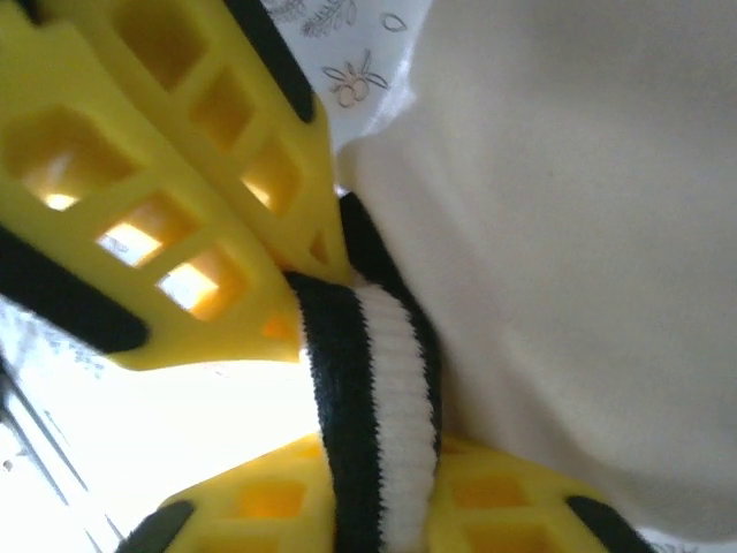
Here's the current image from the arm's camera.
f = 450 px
Which one is less deep in the scene, the point at (294, 274) or the point at (139, 426)?
[A] the point at (294, 274) [B] the point at (139, 426)
A
For the point at (60, 24) and the point at (502, 312), which is farther from the camera?
[A] the point at (60, 24) [B] the point at (502, 312)
B
What distance separates the point at (564, 345) from the camera?
[A] 39 millimetres [B] 58 millimetres [C] 27 millimetres [D] 86 millimetres
D
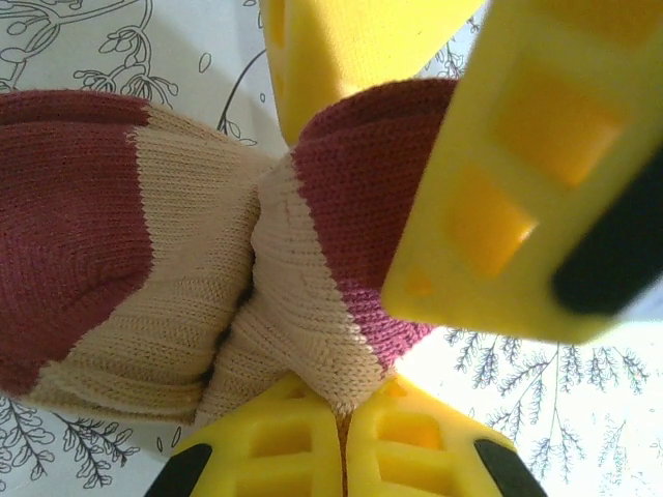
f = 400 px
Which one is less deep in the scene, the point at (634, 426) or the point at (597, 121)?
[A] the point at (597, 121) [B] the point at (634, 426)
A
For the point at (513, 368) and the point at (325, 452), which is farther from the camera?
[A] the point at (513, 368) [B] the point at (325, 452)
A
What distance separates the point at (299, 44) from the camera?
[A] 82 millimetres [B] 135 millimetres
A
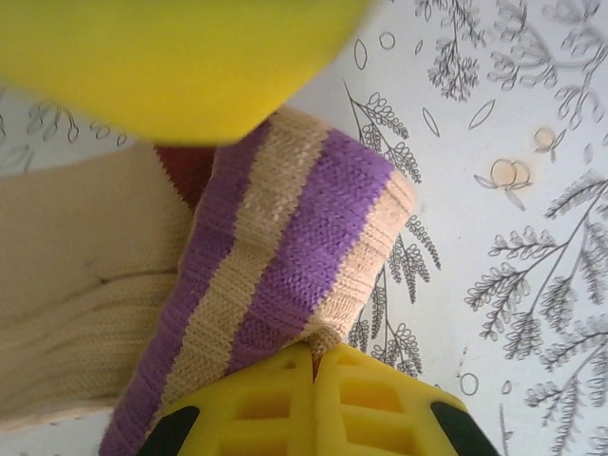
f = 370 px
Which one is less deep in the scene, the point at (389, 148) or the point at (230, 367)?
[A] the point at (389, 148) [B] the point at (230, 367)
B
For the point at (566, 65) and the point at (349, 402), which is farther from the camera?
[A] the point at (566, 65) [B] the point at (349, 402)
A
What distance separates the point at (516, 258) from the camera?
[A] 120 millimetres [B] 249 millimetres [C] 28 millimetres [D] 57 millimetres
A
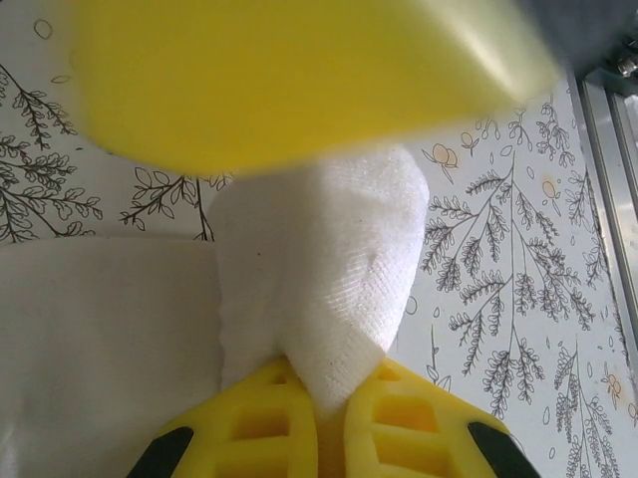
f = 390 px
Which one is less deep in the scene, the point at (502, 355) or the point at (59, 461)?
[A] the point at (502, 355) [B] the point at (59, 461)
B
For the point at (484, 238) and the point at (14, 330), which is farther from the camera?
[A] the point at (484, 238) [B] the point at (14, 330)
A
What distance separates the point at (119, 318) from the camera?
[A] 187 millimetres [B] 52 millimetres [C] 99 millimetres
C
